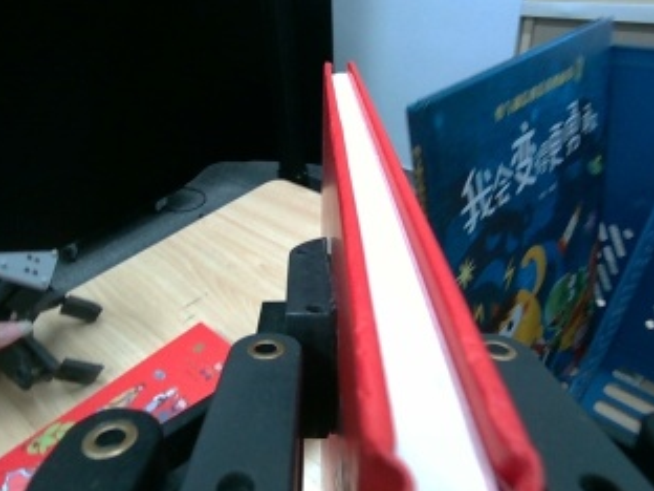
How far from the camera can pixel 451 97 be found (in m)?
0.214

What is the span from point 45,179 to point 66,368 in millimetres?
1186

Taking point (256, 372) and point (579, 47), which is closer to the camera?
point (256, 372)

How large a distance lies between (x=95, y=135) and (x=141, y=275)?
1066 millimetres

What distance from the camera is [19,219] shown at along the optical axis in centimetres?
136.8

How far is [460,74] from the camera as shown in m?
1.539

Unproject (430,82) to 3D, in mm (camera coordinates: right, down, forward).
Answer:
(367, -577, 1625)

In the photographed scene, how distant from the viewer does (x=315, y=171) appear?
195.0 cm

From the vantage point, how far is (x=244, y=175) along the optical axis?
6.869 feet

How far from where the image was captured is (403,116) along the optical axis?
1776 mm

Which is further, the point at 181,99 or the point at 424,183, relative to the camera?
the point at 181,99

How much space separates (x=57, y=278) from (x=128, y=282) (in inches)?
47.97

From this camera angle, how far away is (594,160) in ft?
1.134

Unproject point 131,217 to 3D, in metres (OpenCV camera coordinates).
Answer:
(-0.821, -0.118, 1.871)

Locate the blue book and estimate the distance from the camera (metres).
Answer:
[510,196], 0.272 metres

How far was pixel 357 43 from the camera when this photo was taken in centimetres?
173.6

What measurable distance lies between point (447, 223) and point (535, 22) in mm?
1371

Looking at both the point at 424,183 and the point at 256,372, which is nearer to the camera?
the point at 256,372
